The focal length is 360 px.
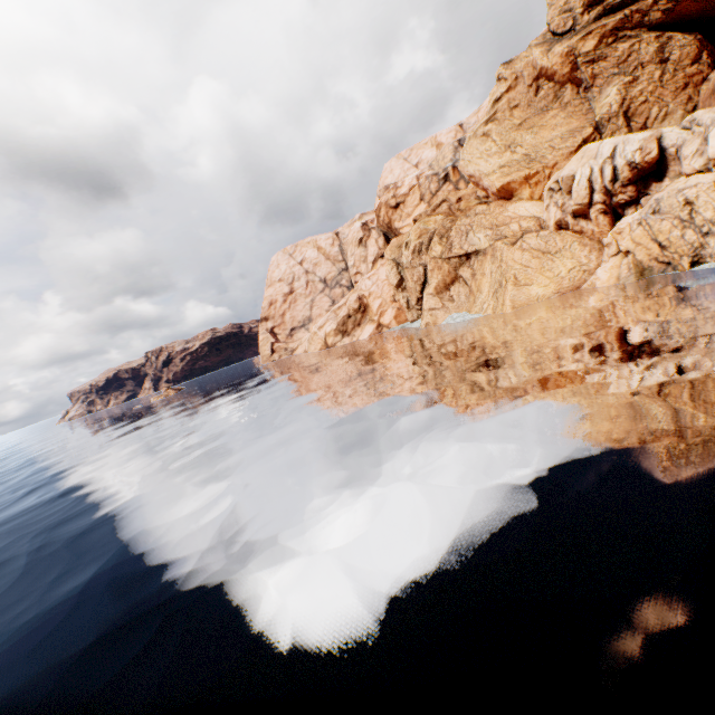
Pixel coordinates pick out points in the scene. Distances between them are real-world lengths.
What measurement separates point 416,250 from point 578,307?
1109 inches

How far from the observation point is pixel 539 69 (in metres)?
40.7

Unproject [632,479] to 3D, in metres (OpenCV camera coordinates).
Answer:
(6.56, 2.91, 8.52)

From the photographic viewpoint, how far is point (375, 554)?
898 cm

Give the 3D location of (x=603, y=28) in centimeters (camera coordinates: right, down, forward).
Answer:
(2347, -3135, 3406)

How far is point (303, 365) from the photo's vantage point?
5456 centimetres

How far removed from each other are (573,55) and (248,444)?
160 ft

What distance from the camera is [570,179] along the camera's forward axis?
38.8 meters

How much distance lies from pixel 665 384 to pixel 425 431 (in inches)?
337

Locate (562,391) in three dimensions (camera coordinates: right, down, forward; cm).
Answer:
(832, 138, 1451)

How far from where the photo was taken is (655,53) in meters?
33.1

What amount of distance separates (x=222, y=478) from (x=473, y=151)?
5350 centimetres

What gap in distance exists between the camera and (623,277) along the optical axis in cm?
3216

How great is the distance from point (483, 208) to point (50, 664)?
5699 centimetres

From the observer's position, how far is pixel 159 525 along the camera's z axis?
15.2 meters

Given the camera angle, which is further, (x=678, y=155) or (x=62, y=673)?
(x=678, y=155)

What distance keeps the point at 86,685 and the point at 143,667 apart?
4.55 ft

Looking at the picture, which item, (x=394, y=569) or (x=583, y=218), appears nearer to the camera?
(x=394, y=569)

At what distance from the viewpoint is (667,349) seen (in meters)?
15.1

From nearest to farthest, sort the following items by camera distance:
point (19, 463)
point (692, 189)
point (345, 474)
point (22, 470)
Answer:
point (345, 474) → point (692, 189) → point (22, 470) → point (19, 463)

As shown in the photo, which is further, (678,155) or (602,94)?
(602,94)

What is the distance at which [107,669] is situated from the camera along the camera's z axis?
327 inches

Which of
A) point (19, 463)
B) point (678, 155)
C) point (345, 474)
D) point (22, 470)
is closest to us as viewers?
point (345, 474)
